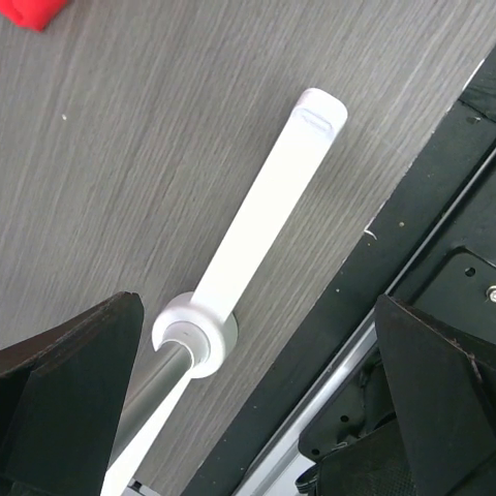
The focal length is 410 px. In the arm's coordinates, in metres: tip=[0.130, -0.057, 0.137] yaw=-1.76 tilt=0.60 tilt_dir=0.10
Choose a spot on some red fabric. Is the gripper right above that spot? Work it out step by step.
Red fabric: at (32, 14)
Spot straight below the gripper: (296, 220)
Gap right in the image ≈ -0.165 m
Gap up in the image ≈ 0.126 m
Image right, in the arm's axes = (cos(yaw), sin(yaw)) = (cos(-1.76), sin(-1.76)) = (-0.188, -0.982)
Image up, in the arm's axes = (-sin(yaw), cos(yaw)) = (0.982, -0.188)
Move = gap right · image right + gap up · image up = -0.165 · (-0.188, -0.982) + 0.126 · (0.982, -0.188) = (0.155, 0.138) m
Target = tip + move = (0.130, -0.057) + (0.155, 0.138) = (0.285, 0.081) m
Length of the move = √(0.155² + 0.138²) = 0.208 m
Lined up (within 0.02 m)? 0.208 ≥ 0.02, so no
